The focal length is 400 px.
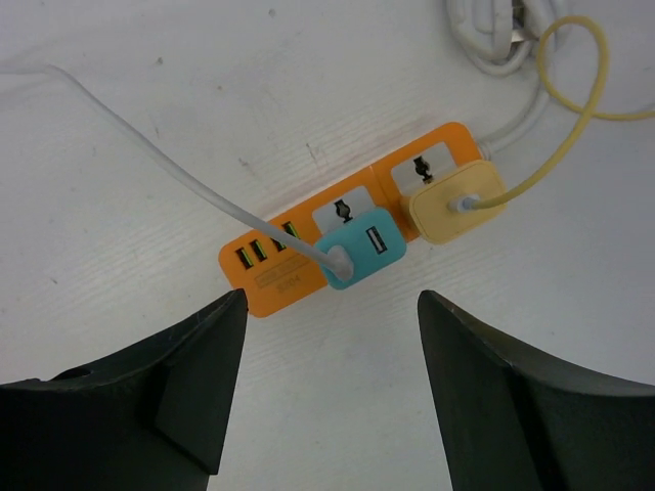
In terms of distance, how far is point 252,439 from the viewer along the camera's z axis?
0.916ft

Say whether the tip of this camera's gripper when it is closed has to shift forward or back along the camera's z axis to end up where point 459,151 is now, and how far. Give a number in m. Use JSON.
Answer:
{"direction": "forward", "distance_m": 0.065}

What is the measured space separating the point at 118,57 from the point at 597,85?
0.952 ft

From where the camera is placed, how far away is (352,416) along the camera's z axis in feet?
0.899

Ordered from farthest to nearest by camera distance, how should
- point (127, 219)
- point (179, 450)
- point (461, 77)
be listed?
point (127, 219) > point (461, 77) > point (179, 450)

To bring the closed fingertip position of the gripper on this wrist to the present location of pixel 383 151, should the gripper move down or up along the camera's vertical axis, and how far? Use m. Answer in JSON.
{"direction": "up", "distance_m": 0.079}

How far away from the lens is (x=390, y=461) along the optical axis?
27.8 centimetres

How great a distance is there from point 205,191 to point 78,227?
0.090 metres

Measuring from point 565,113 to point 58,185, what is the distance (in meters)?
0.322

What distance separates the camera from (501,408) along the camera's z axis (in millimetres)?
76

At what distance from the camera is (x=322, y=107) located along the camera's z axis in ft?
0.805

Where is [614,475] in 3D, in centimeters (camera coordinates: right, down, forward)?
(3.5, 2.8, 5.1)

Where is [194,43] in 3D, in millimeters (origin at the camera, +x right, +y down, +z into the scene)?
(-86, -127, 243)

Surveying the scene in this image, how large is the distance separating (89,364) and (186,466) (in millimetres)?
32

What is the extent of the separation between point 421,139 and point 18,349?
30.2 cm

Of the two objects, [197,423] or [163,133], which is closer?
[197,423]

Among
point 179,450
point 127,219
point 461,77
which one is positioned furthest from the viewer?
point 127,219

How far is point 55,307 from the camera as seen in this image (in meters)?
0.271

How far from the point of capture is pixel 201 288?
265 millimetres

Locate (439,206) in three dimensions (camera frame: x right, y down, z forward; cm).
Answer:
(4.6, -2.0, 17.9)

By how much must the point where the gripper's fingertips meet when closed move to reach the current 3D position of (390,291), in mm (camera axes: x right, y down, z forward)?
(37, 7, 111)

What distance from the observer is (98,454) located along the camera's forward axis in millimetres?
61

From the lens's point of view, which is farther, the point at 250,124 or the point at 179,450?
the point at 250,124

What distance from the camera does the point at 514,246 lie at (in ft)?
0.831

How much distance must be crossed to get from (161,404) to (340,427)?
0.221m

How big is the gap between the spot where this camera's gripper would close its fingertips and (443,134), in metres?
0.119

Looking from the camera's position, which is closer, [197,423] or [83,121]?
[197,423]
